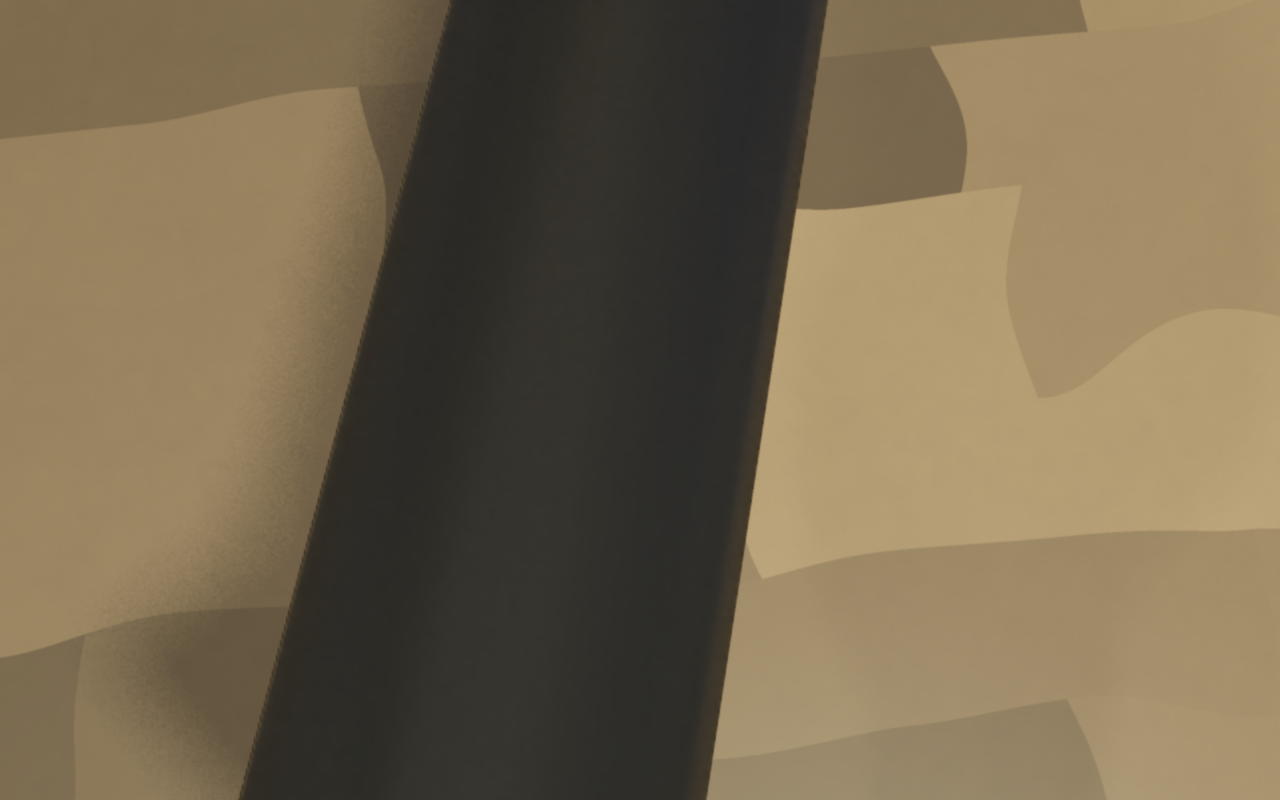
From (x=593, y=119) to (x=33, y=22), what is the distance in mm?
303

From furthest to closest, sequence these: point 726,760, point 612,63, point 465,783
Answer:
1. point 726,760
2. point 612,63
3. point 465,783

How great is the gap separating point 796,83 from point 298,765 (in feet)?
0.290

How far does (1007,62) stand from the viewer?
48.4 cm

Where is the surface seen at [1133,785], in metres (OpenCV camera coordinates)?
(0.099, 0.077, 0.460)

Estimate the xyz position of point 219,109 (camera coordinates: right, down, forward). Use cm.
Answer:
(-8.8, -6.1, 48.2)

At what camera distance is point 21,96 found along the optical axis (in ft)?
1.583

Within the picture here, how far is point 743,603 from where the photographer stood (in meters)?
0.466

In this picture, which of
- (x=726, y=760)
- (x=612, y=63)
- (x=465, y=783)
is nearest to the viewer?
(x=465, y=783)

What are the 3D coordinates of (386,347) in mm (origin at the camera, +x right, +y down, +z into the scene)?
(-23, -5, 209)

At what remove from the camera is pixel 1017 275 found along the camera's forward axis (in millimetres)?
477

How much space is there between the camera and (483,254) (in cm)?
20.8

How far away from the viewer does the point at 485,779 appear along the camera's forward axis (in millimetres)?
180

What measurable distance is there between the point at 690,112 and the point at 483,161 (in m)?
0.020

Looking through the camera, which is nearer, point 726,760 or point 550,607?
point 550,607

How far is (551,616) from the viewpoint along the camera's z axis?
18.8 cm

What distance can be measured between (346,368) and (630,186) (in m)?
0.270

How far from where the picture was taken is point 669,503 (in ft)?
0.651

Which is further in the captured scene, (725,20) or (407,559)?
(725,20)

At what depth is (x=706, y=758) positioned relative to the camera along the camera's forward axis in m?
0.200

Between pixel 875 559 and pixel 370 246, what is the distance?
0.403ft
